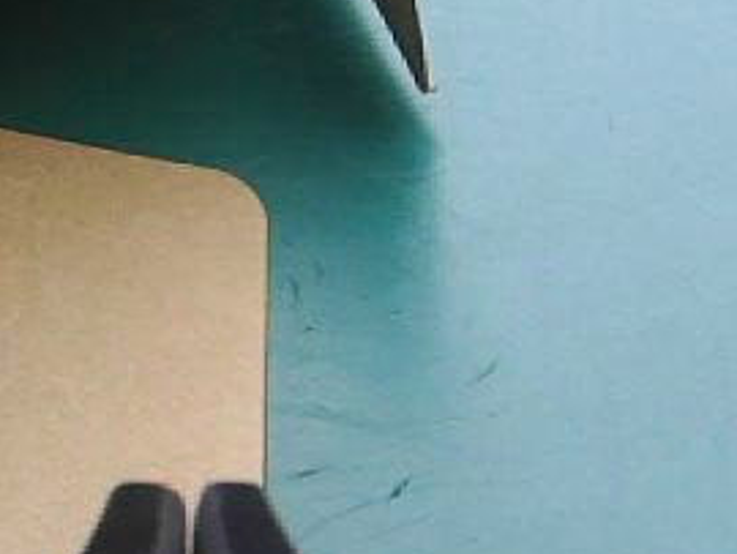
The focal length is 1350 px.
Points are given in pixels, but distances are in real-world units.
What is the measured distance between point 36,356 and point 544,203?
118mm

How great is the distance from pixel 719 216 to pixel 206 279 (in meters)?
0.111

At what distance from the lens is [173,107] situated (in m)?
0.331

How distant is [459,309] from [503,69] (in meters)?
0.069

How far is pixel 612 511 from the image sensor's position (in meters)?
0.270

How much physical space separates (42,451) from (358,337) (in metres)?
0.072

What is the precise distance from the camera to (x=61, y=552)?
267 millimetres

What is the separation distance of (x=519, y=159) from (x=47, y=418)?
122mm

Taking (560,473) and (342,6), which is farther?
(342,6)

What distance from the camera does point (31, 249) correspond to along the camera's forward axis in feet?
1.009

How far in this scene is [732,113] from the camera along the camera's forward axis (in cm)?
32.1

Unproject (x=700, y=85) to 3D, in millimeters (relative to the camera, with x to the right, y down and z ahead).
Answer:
(75, -44, 326)

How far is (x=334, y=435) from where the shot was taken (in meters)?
0.280

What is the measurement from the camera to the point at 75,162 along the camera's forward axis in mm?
321

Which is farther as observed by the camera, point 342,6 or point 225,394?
point 342,6

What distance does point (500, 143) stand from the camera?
31.9 cm

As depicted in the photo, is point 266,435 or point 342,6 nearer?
point 266,435

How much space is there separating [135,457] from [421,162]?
9.7 centimetres

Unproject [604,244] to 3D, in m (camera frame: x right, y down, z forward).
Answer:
(0.050, -0.007, 0.303)

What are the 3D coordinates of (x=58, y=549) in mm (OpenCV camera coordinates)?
(-62, 55, 267)

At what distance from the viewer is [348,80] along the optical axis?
1.093ft
